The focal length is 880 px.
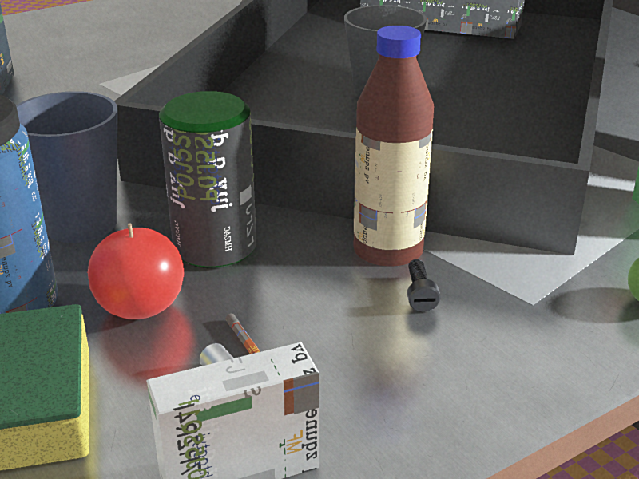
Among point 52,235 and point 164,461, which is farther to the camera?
point 52,235

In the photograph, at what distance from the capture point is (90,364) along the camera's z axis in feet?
1.92

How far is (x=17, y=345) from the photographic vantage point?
0.54m

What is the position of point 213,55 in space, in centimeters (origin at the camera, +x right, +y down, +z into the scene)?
(-11.1, -19.3, 92.6)

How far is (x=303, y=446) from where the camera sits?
0.49m

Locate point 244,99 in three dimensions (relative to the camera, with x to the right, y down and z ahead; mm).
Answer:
(-81, -151, 946)

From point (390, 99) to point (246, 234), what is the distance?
0.505 feet

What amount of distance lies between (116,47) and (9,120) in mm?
565

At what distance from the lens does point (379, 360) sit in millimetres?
587

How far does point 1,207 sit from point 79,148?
4.43 inches

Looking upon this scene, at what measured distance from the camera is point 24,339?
1.790 ft

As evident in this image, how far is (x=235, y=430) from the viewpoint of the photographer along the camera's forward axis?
0.47 metres

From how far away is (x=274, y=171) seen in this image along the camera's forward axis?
741 mm

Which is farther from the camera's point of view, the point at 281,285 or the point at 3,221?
the point at 281,285

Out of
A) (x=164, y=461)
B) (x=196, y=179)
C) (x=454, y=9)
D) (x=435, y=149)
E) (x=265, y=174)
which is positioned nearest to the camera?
(x=164, y=461)

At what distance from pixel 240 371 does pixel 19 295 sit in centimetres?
20.8

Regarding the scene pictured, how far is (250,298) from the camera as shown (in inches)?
25.45
